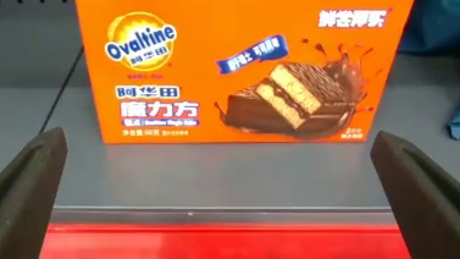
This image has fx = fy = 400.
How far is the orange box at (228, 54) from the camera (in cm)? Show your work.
Actual size ≈ 18.4 cm
Endpoints: (86, 55), (395, 53)
Apparent size = √((395 - 86)² + (55 - 53)²) = 309 px
Distance from the camera = focal length × actual size / apparent size = 400 × 18.4 / 309 = 23.8 cm
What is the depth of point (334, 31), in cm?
22.8
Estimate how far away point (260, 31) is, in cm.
22.9
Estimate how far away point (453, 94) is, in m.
0.326
